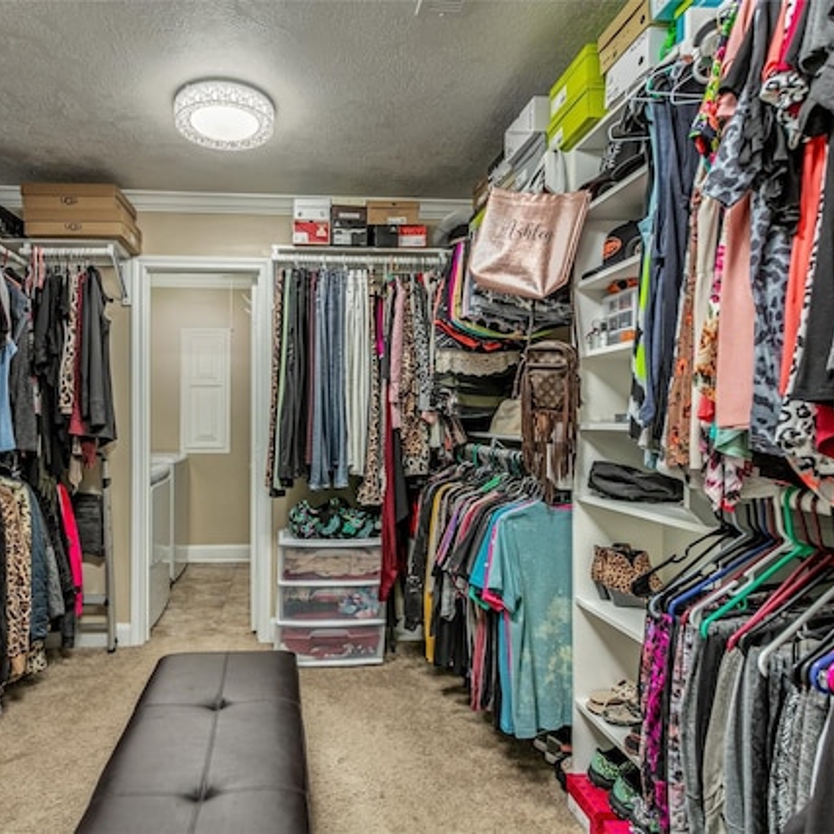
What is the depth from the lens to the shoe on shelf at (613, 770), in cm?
172.1
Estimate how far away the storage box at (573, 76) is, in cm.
176.2
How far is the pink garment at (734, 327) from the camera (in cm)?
96.5
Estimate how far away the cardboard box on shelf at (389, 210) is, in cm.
300.0
